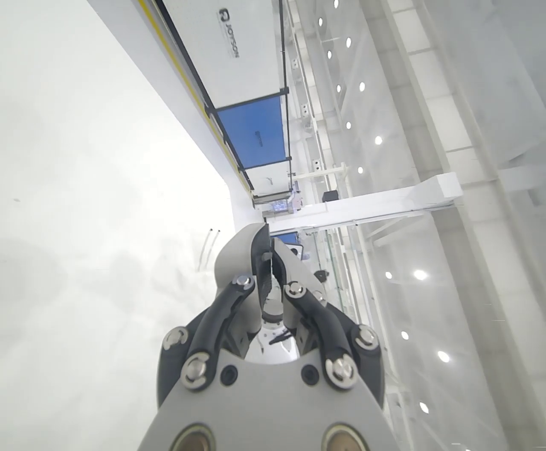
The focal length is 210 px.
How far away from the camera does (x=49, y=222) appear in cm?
17.1

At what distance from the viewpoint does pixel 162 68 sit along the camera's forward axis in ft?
4.751

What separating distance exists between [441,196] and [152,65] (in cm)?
314.9

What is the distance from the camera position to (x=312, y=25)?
457.0cm

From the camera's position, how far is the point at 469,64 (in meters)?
2.058

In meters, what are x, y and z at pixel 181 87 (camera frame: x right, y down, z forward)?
(-0.779, -1.356, 1.718)

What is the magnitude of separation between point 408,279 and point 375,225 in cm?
129.4

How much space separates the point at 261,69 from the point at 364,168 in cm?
325.6

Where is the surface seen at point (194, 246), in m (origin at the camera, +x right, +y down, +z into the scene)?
(-0.171, 0.018, 0.448)

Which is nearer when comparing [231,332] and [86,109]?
[231,332]

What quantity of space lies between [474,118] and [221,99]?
9.762ft

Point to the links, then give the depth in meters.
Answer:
(222, 305), 0.080 meters

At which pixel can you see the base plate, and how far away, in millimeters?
(264, 409), 54 millimeters

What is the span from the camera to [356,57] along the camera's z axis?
377.0 centimetres

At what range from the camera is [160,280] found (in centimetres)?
31.0

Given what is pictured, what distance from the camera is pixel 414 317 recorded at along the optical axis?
3.452 meters

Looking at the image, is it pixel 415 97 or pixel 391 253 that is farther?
pixel 391 253

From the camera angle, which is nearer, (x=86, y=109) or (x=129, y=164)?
(x=86, y=109)

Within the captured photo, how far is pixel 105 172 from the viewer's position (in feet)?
0.787
